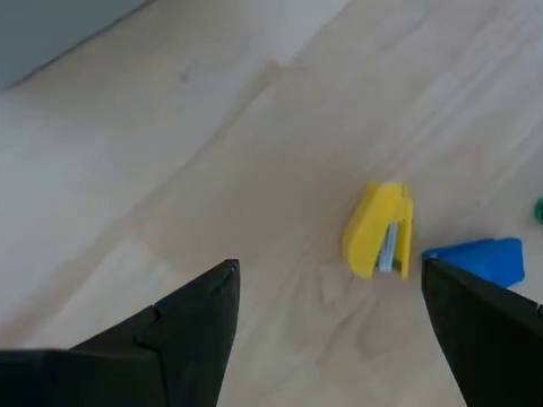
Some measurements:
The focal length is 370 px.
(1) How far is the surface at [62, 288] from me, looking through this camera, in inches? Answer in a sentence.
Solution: The camera is separated from the surface at [62, 288] by 6.2 inches.
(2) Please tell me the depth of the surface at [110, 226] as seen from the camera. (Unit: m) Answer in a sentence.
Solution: The surface at [110, 226] lies at roughly 0.154 meters from the camera.
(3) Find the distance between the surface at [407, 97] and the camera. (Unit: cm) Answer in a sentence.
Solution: The depth of the surface at [407, 97] is 14.9 centimeters.
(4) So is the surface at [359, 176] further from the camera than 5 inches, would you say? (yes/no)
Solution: Yes
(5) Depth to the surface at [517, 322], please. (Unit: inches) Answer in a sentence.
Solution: From where the picture was taken, the surface at [517, 322] is about 2.5 inches away.
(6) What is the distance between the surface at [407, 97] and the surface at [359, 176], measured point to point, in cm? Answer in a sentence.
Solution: In the real scene, the surface at [407, 97] and the surface at [359, 176] are separated by 3.8 centimeters, point to point.
